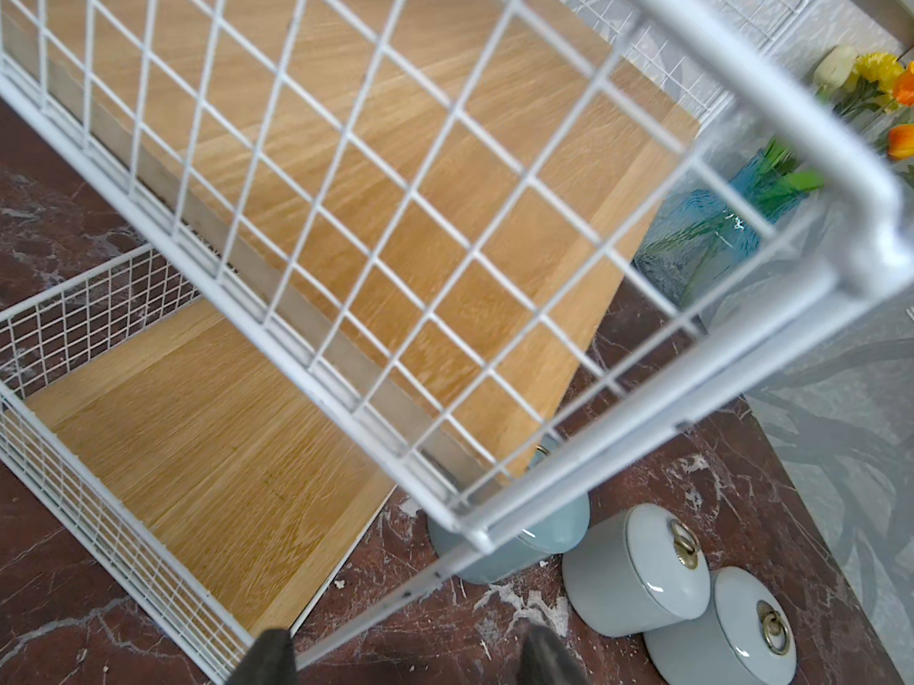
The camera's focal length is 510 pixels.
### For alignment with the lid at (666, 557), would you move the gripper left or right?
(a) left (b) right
b

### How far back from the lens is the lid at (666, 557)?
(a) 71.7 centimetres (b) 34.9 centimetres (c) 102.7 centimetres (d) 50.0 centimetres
b

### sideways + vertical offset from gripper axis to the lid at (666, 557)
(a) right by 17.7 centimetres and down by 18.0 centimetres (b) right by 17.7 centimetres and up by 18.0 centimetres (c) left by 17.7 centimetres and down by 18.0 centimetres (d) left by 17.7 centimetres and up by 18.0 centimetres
a

